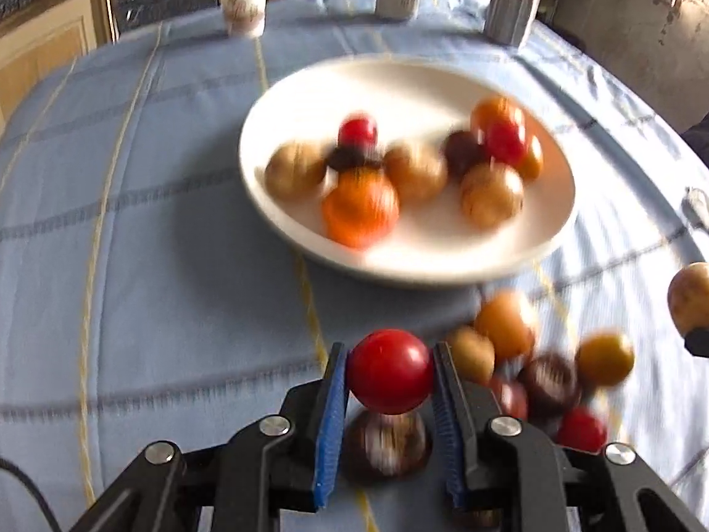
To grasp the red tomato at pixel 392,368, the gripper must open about 2.6 cm.
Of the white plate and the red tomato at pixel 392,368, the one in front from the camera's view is the red tomato.
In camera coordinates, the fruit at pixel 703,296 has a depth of 14.1 cm.
